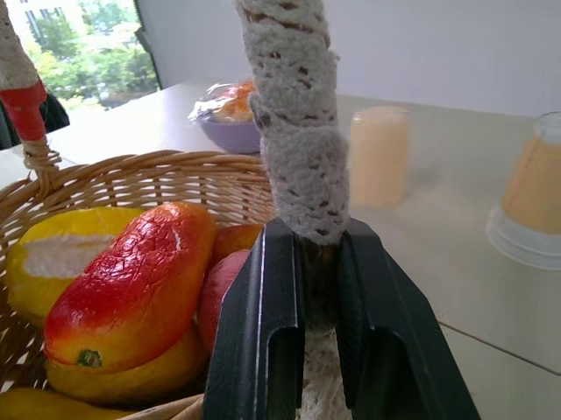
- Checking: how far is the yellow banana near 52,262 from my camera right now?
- 18.8 cm
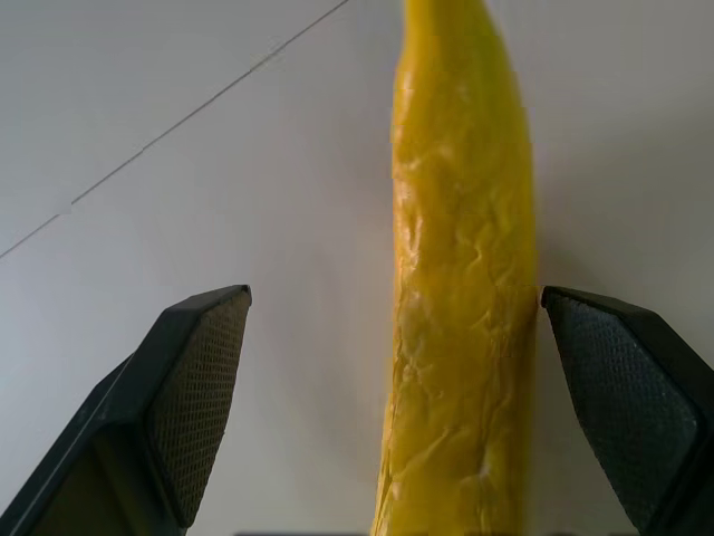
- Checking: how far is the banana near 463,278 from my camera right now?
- 8.5 cm
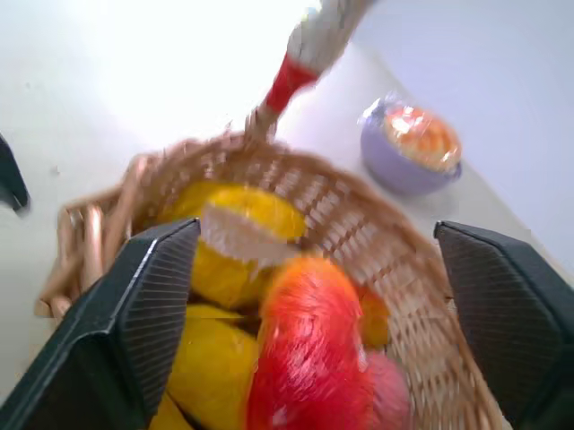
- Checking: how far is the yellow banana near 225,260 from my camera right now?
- 18.4 cm
